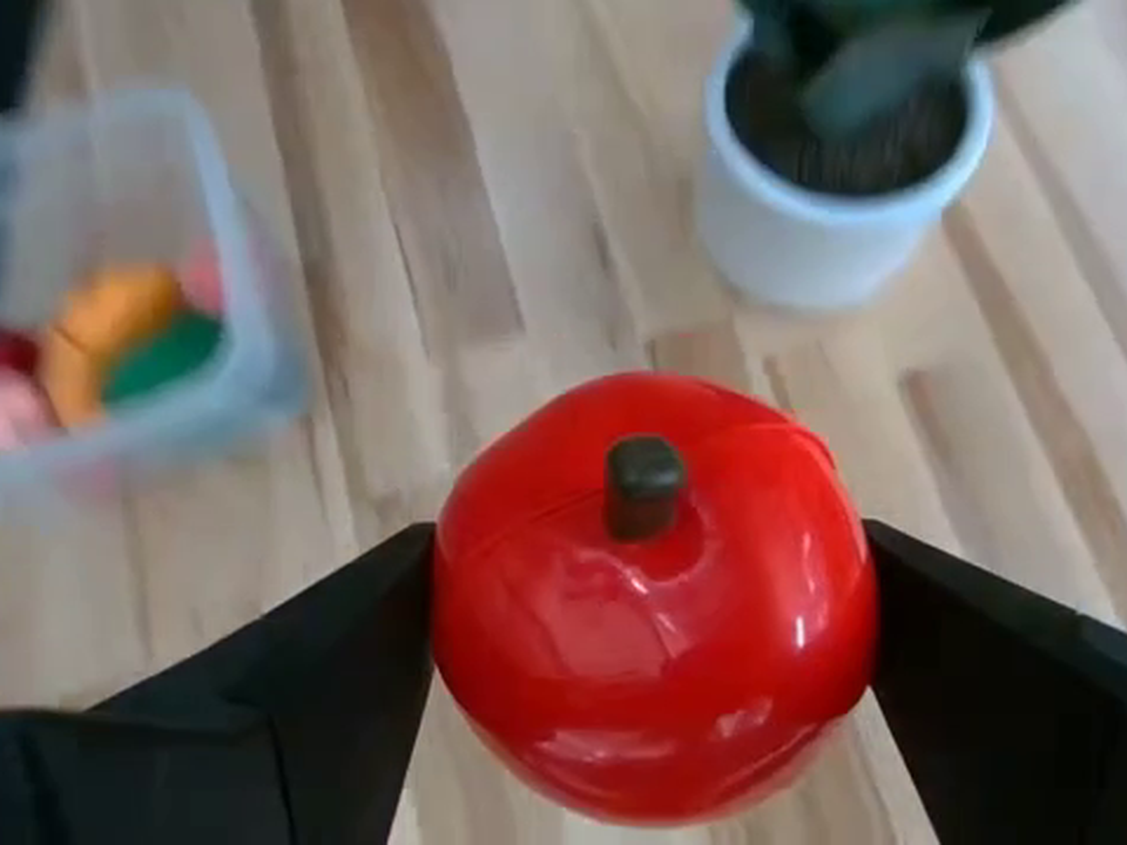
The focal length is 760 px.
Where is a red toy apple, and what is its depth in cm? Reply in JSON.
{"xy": [651, 585], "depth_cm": 8.0}
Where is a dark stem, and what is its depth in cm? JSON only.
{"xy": [642, 480], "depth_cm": 7.4}
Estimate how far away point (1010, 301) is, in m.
0.31
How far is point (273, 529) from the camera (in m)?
0.31
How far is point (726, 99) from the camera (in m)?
0.26
